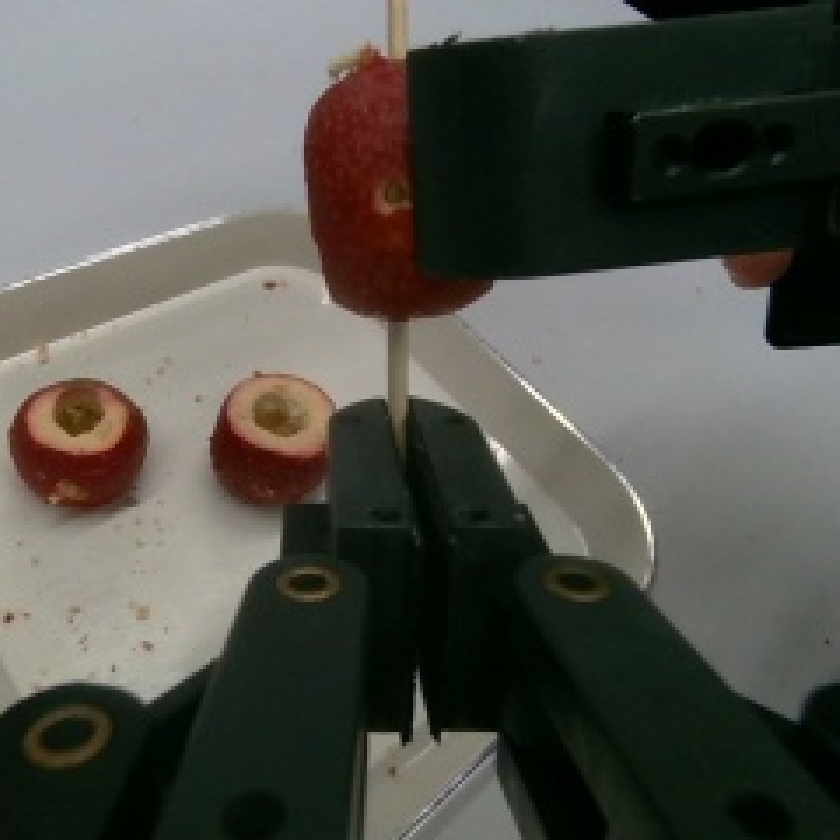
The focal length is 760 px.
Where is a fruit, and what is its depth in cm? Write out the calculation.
Location: (82, 428)
Edge pixels: (12, 442), (148, 442)
Size in pixels = 148 − 12 = 136 px
Actual size ≈ 2.8 cm
Distance = focal length × actual size ÷ size in pixels = 760 × 2.8 ÷ 136 = 15.6 cm
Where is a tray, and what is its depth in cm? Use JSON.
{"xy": [64, 596], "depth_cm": 15.8}
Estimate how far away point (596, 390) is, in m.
0.238
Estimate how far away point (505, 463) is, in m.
0.208
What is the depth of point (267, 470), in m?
0.168
